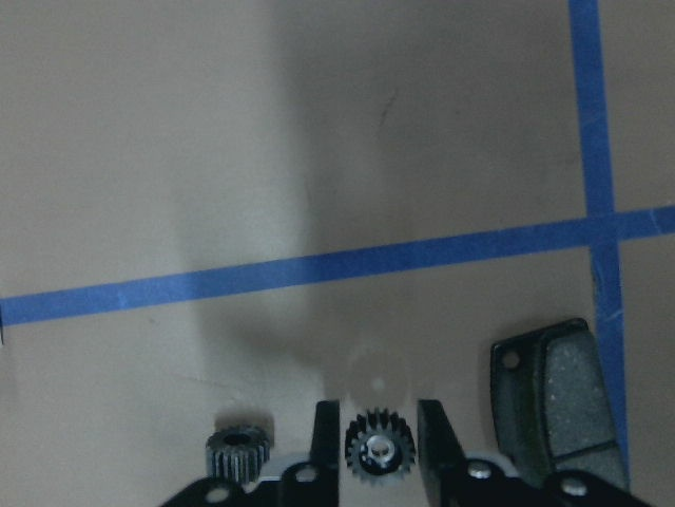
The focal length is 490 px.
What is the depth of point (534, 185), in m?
0.171
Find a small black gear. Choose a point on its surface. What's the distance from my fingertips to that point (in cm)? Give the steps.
Where the fingertips would meet: pixel (378, 431), depth ≈ 16.0 cm
Small black gear: pixel (378, 438), depth ≈ 15.1 cm
Forward = object depth - fingertip depth = 15.1 - 16.0 = -0.9 cm
Right of the fingertips ≈ -0.1 cm
Down from the fingertips ≈ -0.1 cm
Distance = √(forward² + right² + down²) = √((-0.9)² + (-0.1)² + (-0.1)²) = 0.9 cm
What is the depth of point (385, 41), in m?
0.163
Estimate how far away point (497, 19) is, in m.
0.163
